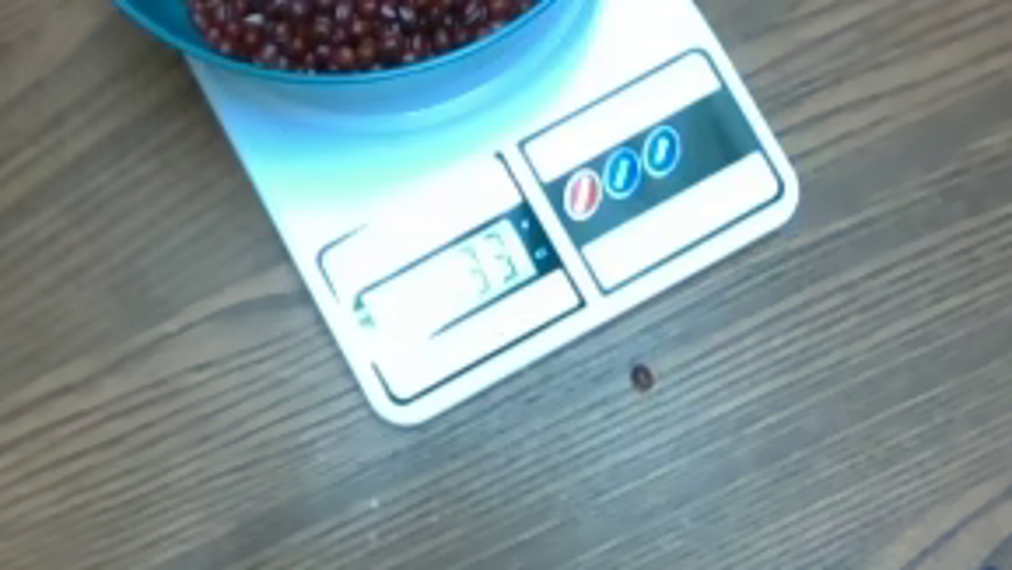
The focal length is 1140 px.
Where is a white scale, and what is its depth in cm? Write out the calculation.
Position in the image: (498, 201)
Opposite edges: (293, 252), (712, 33)
Size in the image = sqrt((712 - 293)^2 + (252 - 33)^2) = 473 px
Real size ≈ 15.2 cm
Distance = focal length * real size / size in the image = 1140 * 15.2 / 473 = 36.6 cm
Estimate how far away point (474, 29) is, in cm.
33.5
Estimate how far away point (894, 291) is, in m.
0.366
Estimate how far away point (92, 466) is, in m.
0.374
